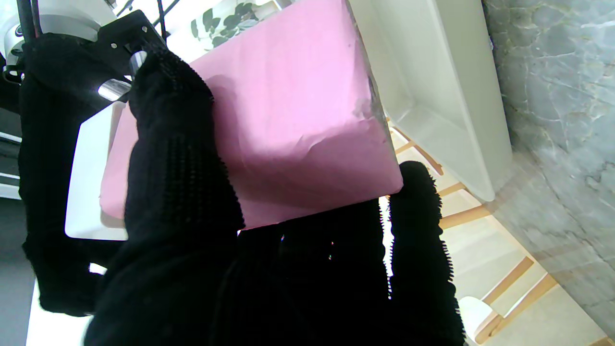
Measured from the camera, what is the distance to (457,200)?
440mm

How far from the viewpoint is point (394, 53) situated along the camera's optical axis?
34.3cm

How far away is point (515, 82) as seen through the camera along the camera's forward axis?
7.42 inches

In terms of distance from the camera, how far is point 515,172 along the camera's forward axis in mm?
267

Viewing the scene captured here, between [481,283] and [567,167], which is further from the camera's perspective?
[481,283]

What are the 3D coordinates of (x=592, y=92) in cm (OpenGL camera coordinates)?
(16.0, 4.6, -14.0)

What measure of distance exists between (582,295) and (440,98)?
28.1 centimetres

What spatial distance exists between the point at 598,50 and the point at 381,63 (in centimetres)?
25.6

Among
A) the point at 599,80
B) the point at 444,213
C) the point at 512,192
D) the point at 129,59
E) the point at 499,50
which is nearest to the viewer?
the point at 599,80

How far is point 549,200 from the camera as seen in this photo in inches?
9.58

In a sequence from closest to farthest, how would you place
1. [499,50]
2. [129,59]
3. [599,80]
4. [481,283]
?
[599,80], [499,50], [129,59], [481,283]

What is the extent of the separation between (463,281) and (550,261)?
10.3 centimetres

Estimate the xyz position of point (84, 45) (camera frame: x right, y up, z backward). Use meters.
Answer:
(-0.170, 0.103, -0.203)

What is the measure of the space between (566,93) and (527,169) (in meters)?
0.112

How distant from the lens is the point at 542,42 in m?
0.149

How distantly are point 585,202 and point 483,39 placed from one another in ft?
0.494

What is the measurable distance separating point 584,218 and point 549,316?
0.654 feet

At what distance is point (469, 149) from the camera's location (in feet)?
0.938

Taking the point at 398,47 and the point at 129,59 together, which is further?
the point at 398,47

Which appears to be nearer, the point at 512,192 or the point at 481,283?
the point at 512,192

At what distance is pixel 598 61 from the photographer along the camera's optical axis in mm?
127

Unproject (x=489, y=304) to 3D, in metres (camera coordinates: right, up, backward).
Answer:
(0.255, -0.173, -0.350)

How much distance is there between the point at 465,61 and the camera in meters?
0.167
